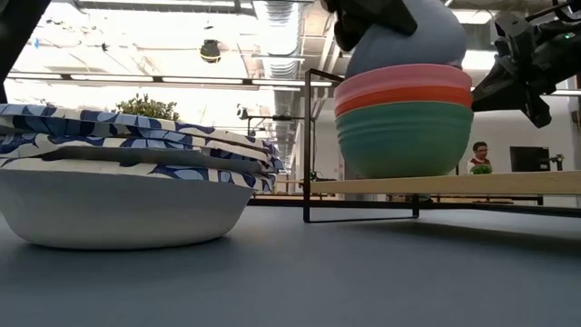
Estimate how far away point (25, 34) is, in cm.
38.5
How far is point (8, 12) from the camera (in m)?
0.36
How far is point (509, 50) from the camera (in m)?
0.43
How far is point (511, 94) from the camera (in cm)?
41.5
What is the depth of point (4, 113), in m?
0.39
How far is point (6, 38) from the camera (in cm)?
36.9
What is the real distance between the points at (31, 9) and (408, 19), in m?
0.46
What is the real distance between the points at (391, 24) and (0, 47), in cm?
46.5
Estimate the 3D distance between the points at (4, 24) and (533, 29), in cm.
62.0
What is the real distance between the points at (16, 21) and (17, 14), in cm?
0.8
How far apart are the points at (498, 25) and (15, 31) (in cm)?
59.9
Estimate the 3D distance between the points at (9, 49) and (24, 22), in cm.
3.9
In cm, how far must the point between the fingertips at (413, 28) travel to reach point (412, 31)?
0.3
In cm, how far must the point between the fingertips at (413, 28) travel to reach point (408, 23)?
0.8
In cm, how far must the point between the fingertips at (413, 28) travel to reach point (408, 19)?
1.0
